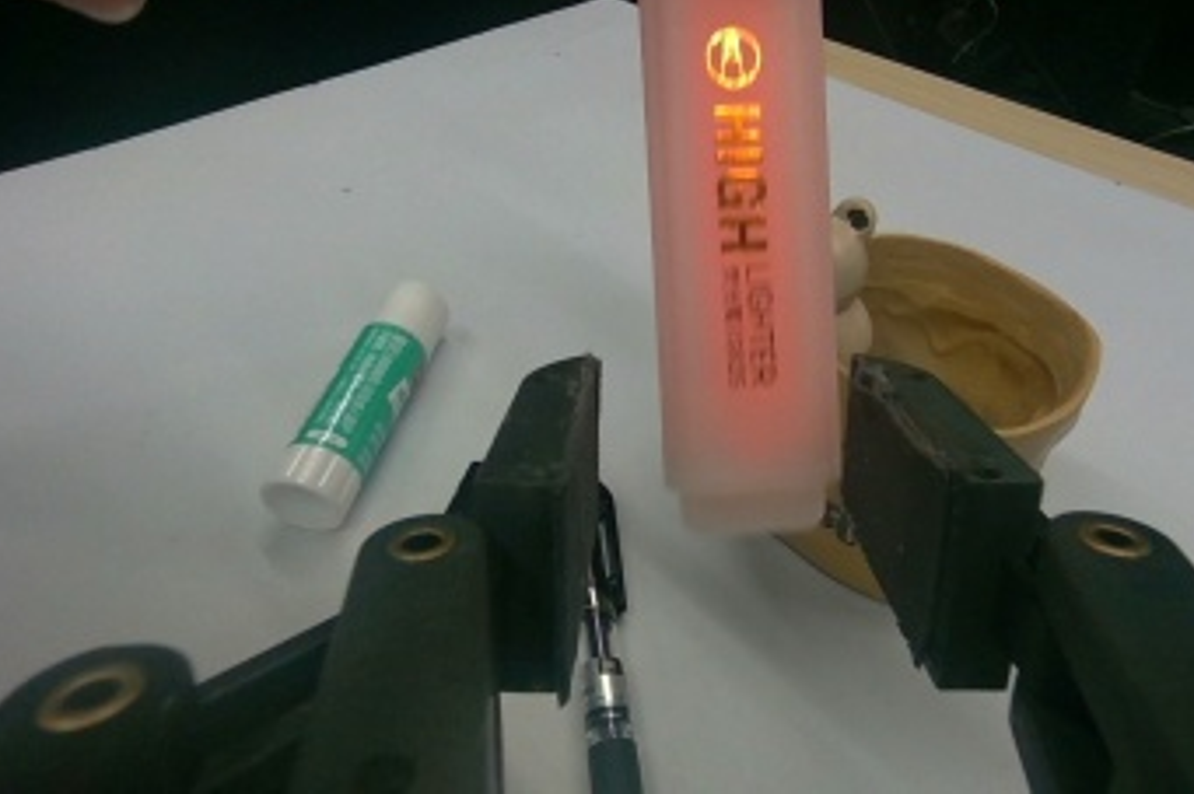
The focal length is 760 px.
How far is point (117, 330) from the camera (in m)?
0.30
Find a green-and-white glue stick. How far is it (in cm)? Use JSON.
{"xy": [362, 403], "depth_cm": 24.2}
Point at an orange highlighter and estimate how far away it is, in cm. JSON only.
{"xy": [744, 253], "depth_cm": 10.1}
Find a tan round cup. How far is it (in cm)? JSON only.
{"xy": [1038, 330], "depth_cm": 19.7}
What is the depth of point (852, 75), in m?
0.53
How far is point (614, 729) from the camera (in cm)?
18.0
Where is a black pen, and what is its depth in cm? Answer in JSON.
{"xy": [604, 666], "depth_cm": 19.2}
